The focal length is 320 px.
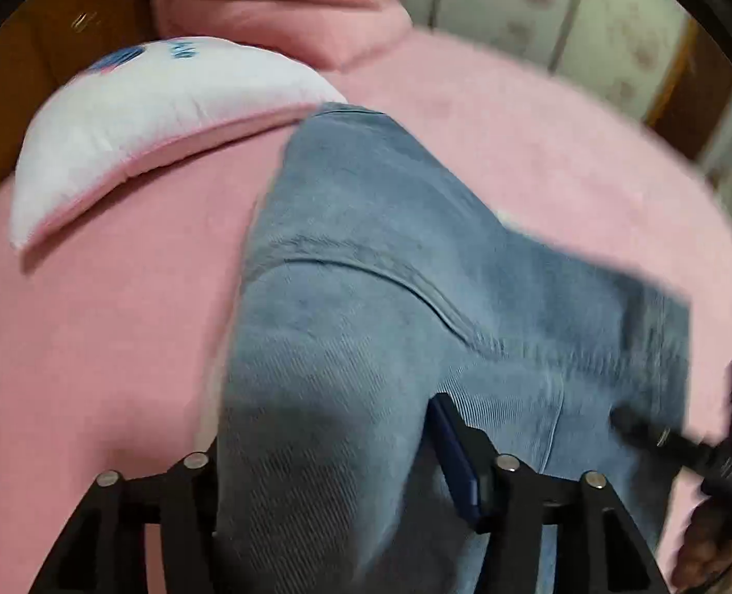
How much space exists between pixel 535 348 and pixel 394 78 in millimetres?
557

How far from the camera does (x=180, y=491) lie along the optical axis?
0.182 feet

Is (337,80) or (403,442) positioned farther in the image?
(337,80)

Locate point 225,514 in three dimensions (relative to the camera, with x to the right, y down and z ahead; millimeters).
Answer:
(-35, 54, 60)

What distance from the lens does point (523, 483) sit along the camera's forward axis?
2.43 inches

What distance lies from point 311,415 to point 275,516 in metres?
0.029

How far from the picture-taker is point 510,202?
0.313 meters

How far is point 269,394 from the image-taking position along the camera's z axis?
0.268ft

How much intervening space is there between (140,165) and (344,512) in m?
0.332

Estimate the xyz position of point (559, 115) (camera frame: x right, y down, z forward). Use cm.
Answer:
(45.6, -43.3, 55.8)

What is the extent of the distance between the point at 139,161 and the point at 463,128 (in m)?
0.409

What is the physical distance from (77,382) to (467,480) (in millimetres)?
253

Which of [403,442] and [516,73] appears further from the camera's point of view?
[516,73]

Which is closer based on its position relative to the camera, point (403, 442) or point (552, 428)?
point (403, 442)

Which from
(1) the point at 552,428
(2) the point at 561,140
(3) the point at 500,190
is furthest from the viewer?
(2) the point at 561,140

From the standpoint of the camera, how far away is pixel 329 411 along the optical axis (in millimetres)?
80

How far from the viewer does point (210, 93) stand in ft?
0.789

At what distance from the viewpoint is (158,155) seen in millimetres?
241

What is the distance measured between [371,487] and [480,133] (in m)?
0.470

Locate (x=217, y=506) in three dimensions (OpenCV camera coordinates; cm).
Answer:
(-3.7, 5.2, 6.1)

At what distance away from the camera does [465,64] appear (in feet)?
2.150

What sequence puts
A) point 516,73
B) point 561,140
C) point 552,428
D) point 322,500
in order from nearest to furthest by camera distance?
point 322,500, point 552,428, point 561,140, point 516,73

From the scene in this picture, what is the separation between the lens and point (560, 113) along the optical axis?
567mm
